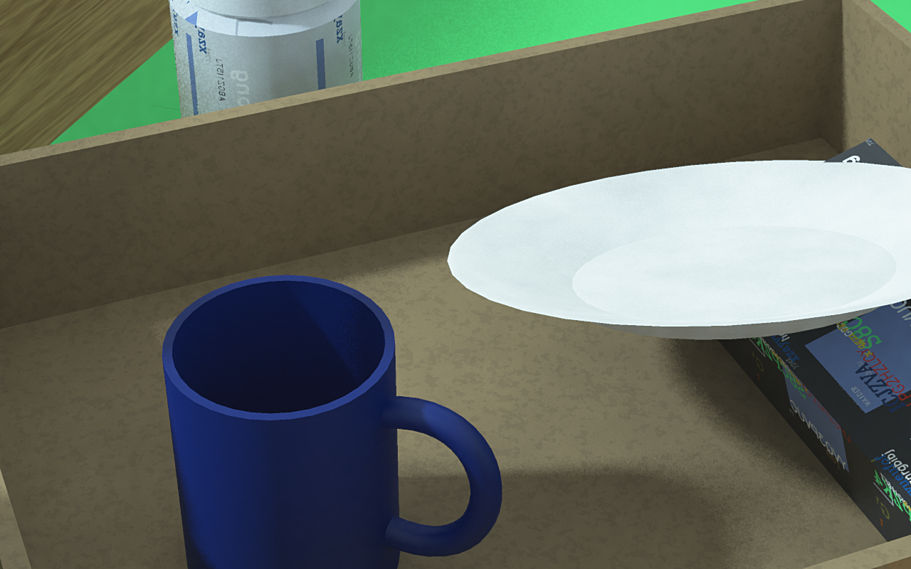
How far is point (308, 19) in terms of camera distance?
2.410 ft

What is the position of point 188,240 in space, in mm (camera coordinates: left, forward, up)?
(104, 720, 17)

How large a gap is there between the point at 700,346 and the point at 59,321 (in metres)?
0.25

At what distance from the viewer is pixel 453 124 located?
73.8cm

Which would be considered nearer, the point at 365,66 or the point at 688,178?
the point at 688,178

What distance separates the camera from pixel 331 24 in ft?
2.43

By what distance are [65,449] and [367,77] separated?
0.925 feet

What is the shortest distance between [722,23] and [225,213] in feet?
0.72

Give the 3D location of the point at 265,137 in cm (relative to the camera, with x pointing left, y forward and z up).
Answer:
(7.3, 70.7, 5.6)

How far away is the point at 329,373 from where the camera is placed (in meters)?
0.61

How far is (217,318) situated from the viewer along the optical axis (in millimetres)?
585

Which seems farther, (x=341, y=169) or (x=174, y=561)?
(x=341, y=169)

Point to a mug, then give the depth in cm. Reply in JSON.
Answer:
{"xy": [309, 458], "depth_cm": 54.3}

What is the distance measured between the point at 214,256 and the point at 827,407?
0.25 metres

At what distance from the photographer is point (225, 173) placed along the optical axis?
0.71 meters

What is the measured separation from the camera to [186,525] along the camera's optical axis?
58.5 centimetres

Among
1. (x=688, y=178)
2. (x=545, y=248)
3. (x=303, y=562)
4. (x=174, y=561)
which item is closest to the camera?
(x=303, y=562)

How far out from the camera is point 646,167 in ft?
2.59
